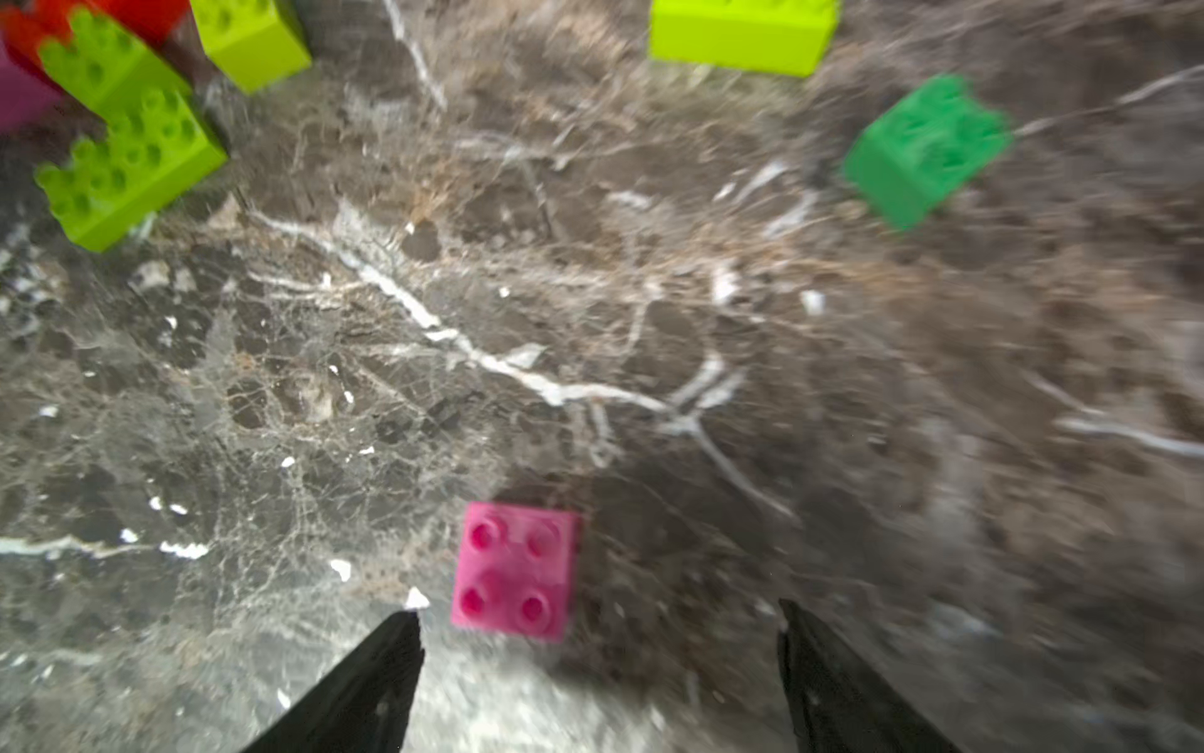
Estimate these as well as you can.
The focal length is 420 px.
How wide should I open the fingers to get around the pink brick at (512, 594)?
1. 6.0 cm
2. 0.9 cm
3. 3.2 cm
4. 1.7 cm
3.
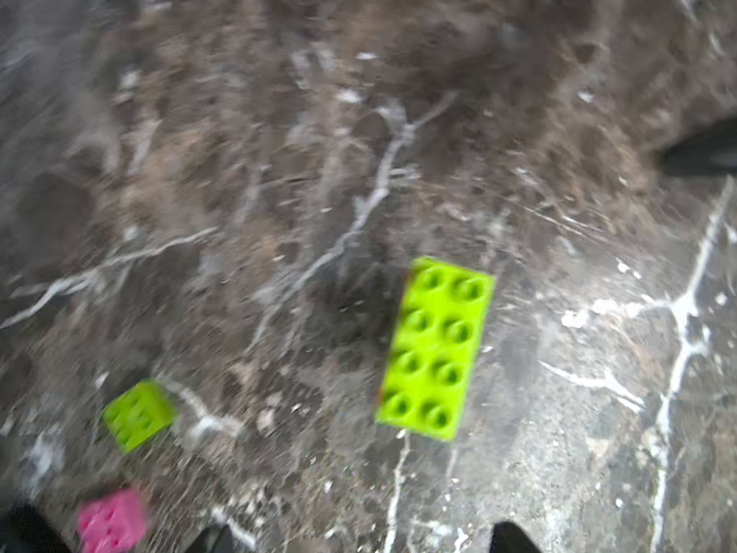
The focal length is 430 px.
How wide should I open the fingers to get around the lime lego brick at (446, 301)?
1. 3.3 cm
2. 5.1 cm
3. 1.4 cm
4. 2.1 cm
1.
